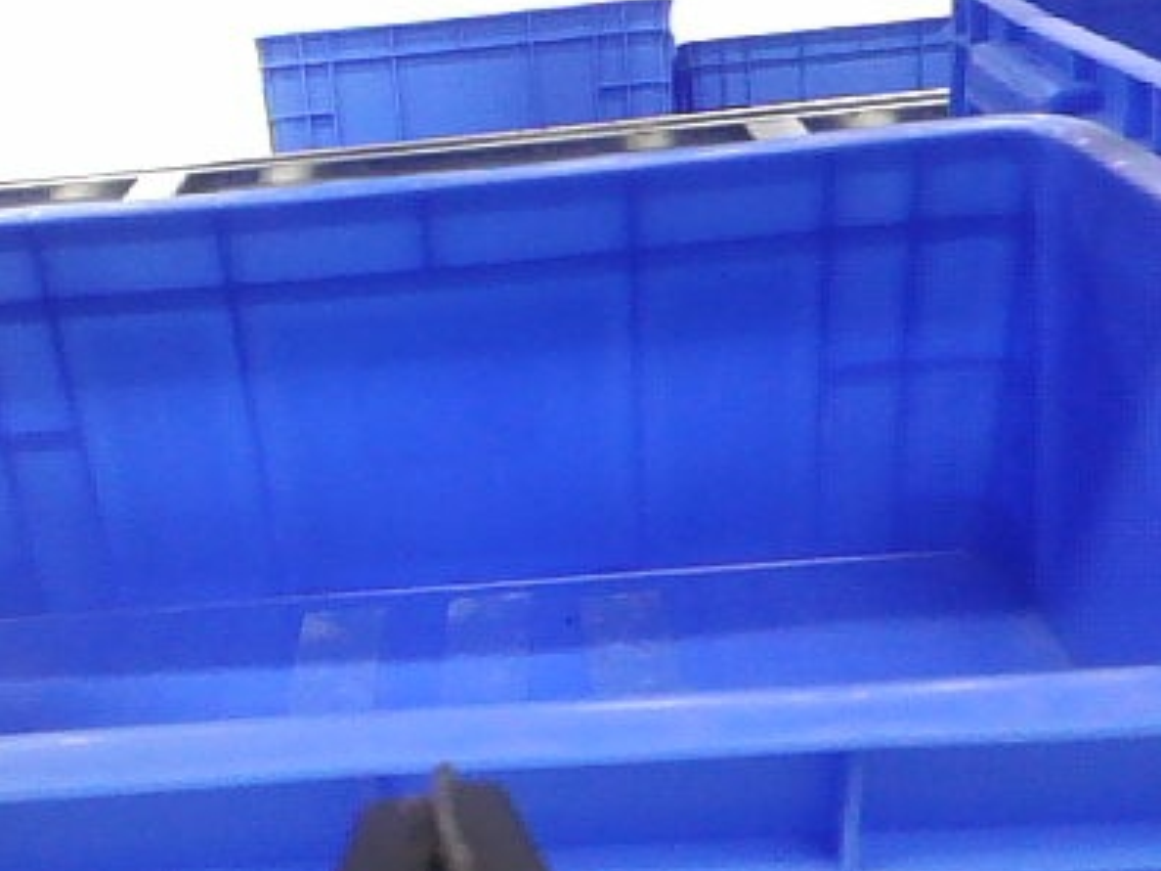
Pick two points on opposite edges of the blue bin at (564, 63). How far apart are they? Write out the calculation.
Actual size ≈ 40.5 cm
Edge pixels: (263, 96), (672, 55)
Size in pixels = √((672 - 263)² + (96 - 55)²) = 411 px
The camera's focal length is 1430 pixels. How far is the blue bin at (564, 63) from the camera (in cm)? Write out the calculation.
Depth = focal length · actual size / size in pixels = 1430 · 40.5 / 411 = 140.9 cm
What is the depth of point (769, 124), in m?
1.097
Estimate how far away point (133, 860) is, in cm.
22.1
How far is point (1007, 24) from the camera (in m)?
0.646
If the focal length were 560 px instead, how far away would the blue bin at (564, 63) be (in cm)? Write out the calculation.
Depth = focal length · actual size / size in pixels = 560 · 40.5 / 411 = 55.2 cm
